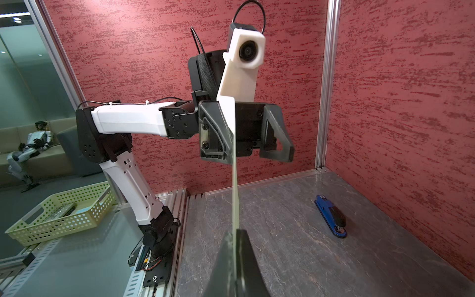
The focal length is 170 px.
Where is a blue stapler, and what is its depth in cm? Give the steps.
Location: (332, 215)
Edges: (324, 220), (340, 210)
Size in pixels = sqrt((340 - 324)**2 + (220 - 210)**2) = 19 px
Actual size ~ 6.1 cm
Distance from the camera = focal length * actual size / size in pixels = 170 * 6.1 / 19 = 54.6 cm
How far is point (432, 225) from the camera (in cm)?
47.0
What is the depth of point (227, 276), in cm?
6.4
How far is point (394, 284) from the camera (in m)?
0.404
